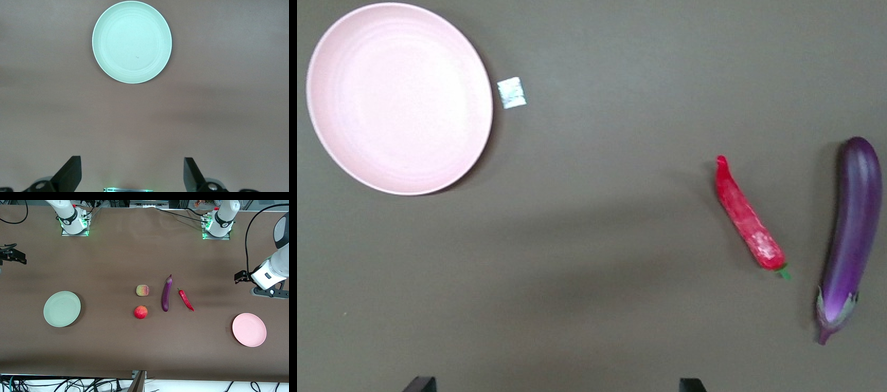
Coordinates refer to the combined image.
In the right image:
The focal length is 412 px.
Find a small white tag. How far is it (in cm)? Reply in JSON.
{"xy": [512, 92], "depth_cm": 45.7}
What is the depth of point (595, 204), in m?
0.484
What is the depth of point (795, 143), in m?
0.467
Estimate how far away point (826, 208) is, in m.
0.484
